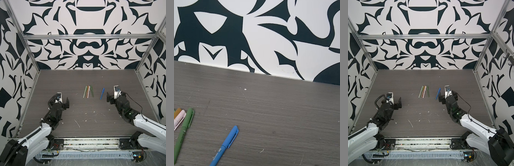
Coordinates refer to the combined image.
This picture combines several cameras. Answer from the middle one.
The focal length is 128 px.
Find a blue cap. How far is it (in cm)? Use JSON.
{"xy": [232, 136], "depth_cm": 30.7}
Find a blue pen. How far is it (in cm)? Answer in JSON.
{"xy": [218, 155], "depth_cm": 27.4}
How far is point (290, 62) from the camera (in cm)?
53.2
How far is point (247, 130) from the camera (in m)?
0.336
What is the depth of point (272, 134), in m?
0.336
